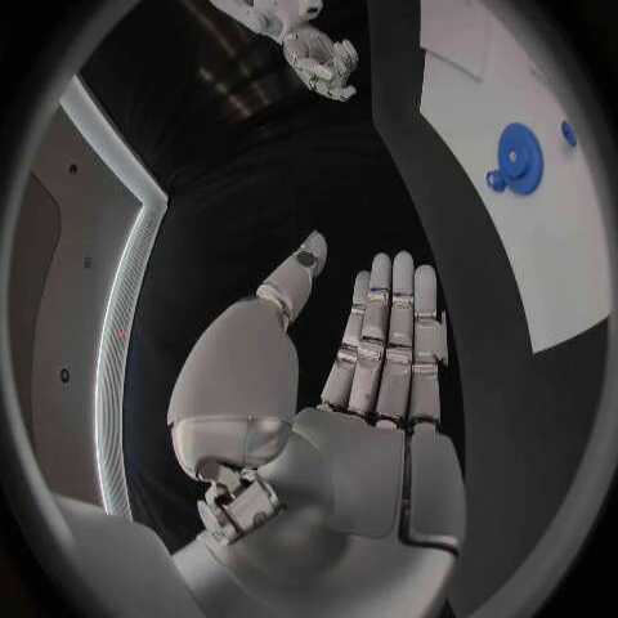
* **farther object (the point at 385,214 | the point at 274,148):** the point at 274,148
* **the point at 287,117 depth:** 34.5in
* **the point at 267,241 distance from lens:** 29.9in
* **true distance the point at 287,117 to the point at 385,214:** 33.2in
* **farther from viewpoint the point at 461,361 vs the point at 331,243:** the point at 331,243
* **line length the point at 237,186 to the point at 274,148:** 12.2in
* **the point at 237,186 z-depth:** 36.3in
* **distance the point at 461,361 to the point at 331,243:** 21.8in
